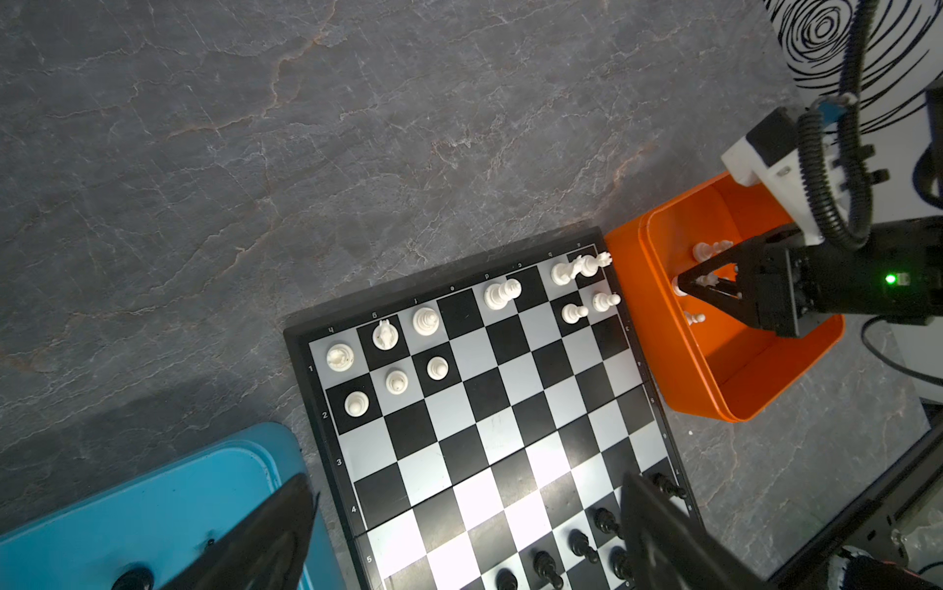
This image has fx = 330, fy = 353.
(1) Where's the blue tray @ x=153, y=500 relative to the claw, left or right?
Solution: left
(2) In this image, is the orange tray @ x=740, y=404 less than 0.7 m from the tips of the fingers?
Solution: yes
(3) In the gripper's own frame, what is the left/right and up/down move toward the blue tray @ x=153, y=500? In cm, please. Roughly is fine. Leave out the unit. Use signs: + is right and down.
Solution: (-20, 11)
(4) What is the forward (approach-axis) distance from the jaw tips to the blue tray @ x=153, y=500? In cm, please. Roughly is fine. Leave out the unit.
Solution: 8
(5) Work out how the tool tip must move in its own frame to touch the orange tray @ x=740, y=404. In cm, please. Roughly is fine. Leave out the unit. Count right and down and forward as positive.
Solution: (25, 12, 16)
